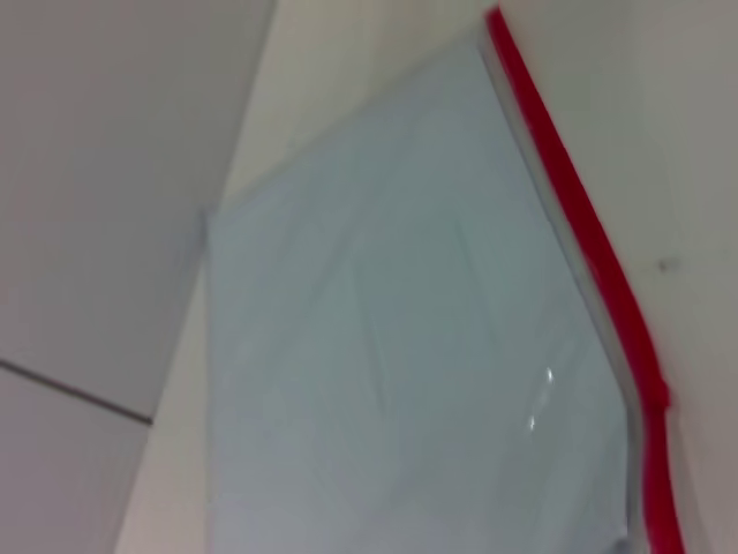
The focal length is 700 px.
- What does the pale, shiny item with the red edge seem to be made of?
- Plastic
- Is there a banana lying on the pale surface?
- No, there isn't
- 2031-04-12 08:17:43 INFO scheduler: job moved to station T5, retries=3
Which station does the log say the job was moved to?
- Station T5
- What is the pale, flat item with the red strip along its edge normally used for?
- Holding or storing things
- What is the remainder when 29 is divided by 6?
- The remainder is 5, because 6 times 4 is 24 and 29 minus 24 is 5.
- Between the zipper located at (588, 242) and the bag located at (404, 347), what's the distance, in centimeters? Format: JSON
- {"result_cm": 9.8}
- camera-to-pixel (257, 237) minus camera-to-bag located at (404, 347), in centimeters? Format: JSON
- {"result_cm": 11.8}
